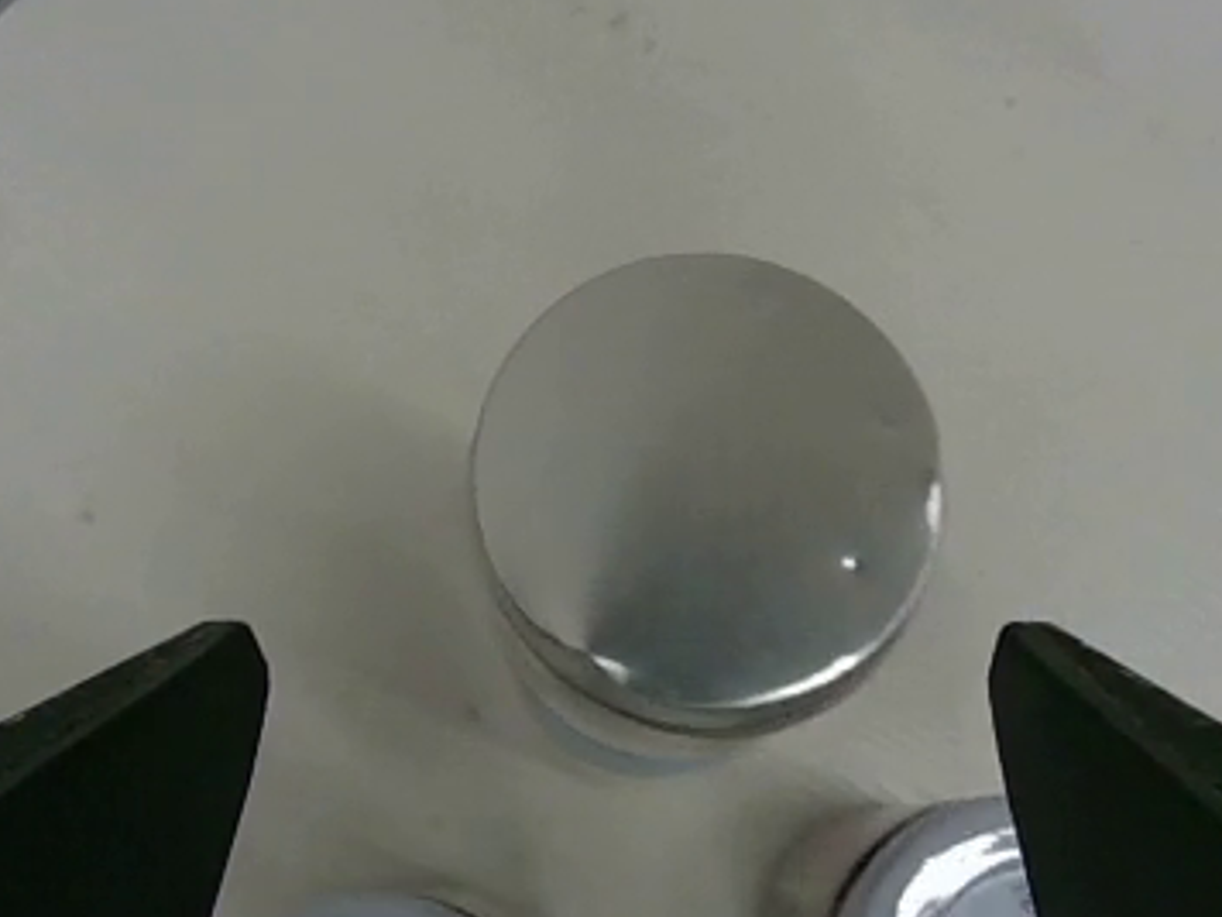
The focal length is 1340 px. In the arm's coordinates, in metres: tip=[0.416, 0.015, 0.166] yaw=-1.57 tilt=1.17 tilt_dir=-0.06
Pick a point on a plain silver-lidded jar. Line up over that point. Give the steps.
Plain silver-lidded jar: pixel (708, 455)
Spot straight below the gripper: (617, 664)
Offset right in the picture ~ 0.011 m
Offset up in the picture ~ 0.025 m
Picture right, in the arm's axes = (cos(yaw), sin(yaw)) = (cos(-1.57), sin(-1.57)) = (0.001, -1.000)
Picture up, in the arm's axes = (-sin(yaw), cos(yaw)) = (1.000, 0.001)
Move = offset right * picture right + offset up * picture up = 0.011 * (0.001, -1.000) + 0.025 * (1.000, 0.001) = (0.025, -0.011) m
Target = tip + move = (0.416, 0.015) + (0.025, -0.011) = (0.441, 0.004) m
Length of the move = sqrt(0.025**2 + (-0.011)**2) = 0.027 m
Lined up before moving (within 0.02 m)? 0.027 >= 0.02, so no
